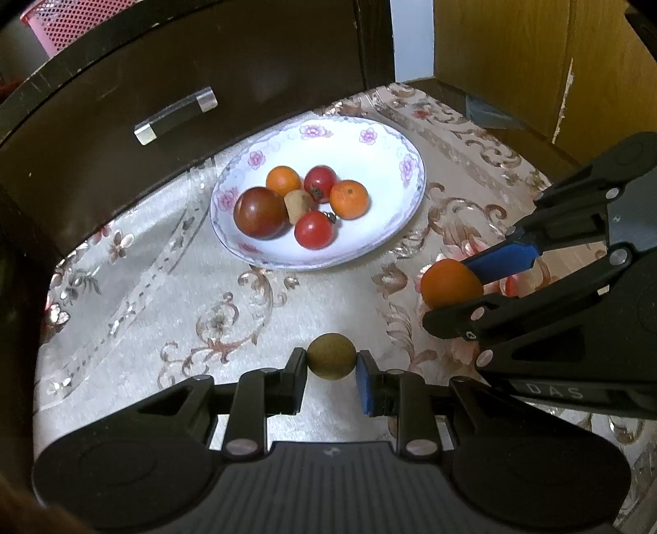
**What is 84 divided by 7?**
12

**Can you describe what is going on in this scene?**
Two black grippers reach over a surface covered with a shiny floral cloth, one holding a small brownish round item and the other an orange one. Beyond them is a white plate with a purple floral rim, holding several small red, orange and brown round fruits. Dark furniture with a silvery handle and a wooden panel stand behind.

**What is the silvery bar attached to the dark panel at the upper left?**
A handle

**Distance from the spot at (135, 346) to the small brown longan seen at (331, 355)? Use a full sentence.**
The segment joining the small brown longan seen at (331, 355) and the spot at (135, 346) has a length of 181 millimetres.

